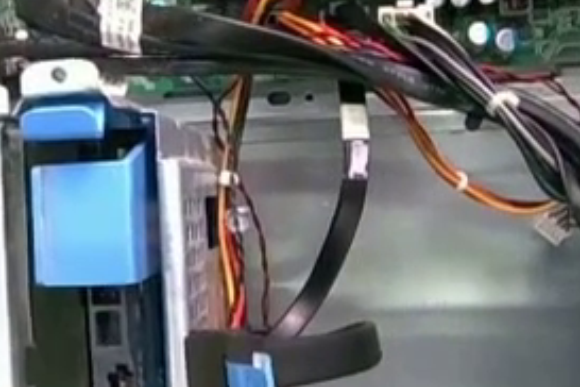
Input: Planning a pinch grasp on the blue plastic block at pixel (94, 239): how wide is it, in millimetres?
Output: 26
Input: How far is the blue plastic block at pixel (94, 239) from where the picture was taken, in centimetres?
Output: 17.9
